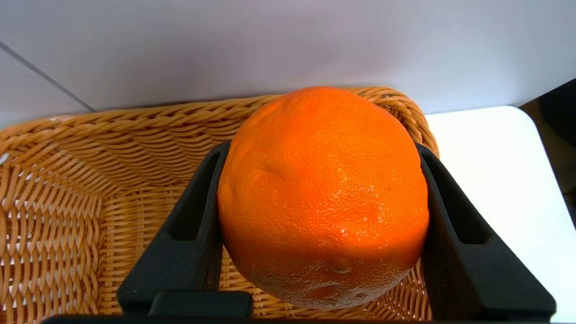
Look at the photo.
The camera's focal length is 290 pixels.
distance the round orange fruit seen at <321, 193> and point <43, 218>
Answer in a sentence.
The real-world distance between the round orange fruit seen at <321, 193> and point <43, 218> is approximately 22.1 cm.
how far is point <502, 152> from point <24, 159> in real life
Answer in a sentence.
Going straight from point <24, 159> to point <502, 152> covers 41.4 cm.
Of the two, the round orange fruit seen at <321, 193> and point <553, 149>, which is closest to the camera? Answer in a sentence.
Between the round orange fruit seen at <321, 193> and point <553, 149>, the lens is nearest to the round orange fruit seen at <321, 193>.
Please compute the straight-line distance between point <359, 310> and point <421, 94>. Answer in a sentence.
The distance of point <359, 310> from point <421, 94> is about 19.0 cm.
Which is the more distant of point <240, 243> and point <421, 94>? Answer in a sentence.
Of point <240, 243> and point <421, 94>, the one sitting further away is point <421, 94>.
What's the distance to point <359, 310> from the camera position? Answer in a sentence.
Point <359, 310> sits 23.3 cm from the camera.
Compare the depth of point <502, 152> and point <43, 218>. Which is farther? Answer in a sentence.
Of the pair point <502, 152> and point <43, 218>, the one farther out is point <502, 152>.
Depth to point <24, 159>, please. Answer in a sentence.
In this image, the depth of point <24, 159> is roughly 19.0 cm.
